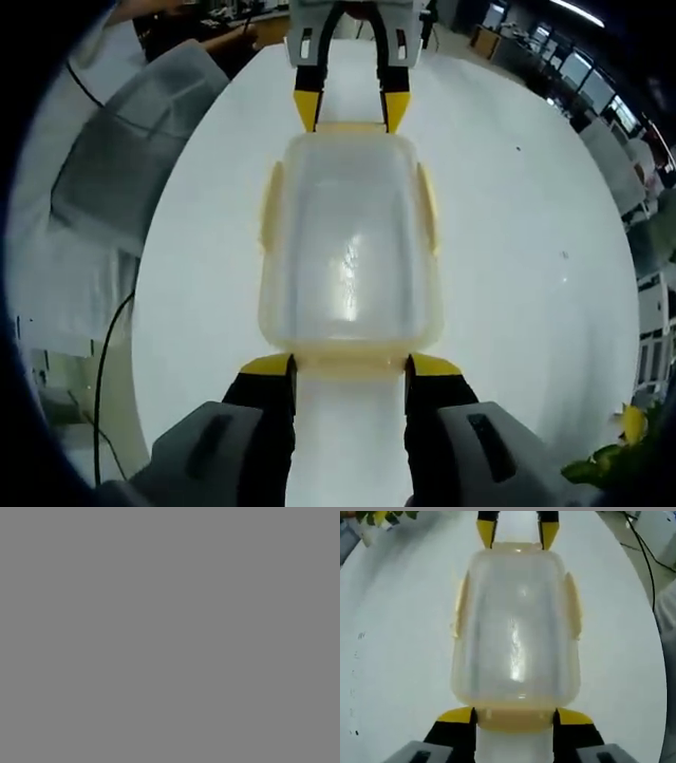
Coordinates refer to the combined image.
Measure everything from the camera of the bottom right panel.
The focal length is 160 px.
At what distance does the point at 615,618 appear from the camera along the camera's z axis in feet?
0.695

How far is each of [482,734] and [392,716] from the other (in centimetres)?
15.2

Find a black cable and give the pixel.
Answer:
(638, 540)

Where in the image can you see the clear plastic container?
[516, 636]

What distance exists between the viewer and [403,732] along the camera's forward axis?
0.170 m

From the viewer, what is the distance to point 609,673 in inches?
7.25

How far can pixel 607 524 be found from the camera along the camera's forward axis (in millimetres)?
1581

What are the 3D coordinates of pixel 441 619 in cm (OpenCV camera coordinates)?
(-10.3, -2.6, 22.9)

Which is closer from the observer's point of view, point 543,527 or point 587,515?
point 543,527

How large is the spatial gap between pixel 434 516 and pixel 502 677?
47.6 cm

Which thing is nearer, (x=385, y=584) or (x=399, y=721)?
(x=399, y=721)

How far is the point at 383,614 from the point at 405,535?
313 millimetres

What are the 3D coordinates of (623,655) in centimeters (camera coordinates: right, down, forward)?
(17.1, 2.8, 19.1)

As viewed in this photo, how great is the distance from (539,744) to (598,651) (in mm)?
147

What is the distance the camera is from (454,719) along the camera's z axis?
8.8 centimetres

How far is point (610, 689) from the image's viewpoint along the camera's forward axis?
176mm

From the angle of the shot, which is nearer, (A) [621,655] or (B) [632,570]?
(A) [621,655]

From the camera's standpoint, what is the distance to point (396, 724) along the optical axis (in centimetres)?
17.4

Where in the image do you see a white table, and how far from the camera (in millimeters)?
(389, 659), 212 millimeters

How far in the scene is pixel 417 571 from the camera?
0.277 meters
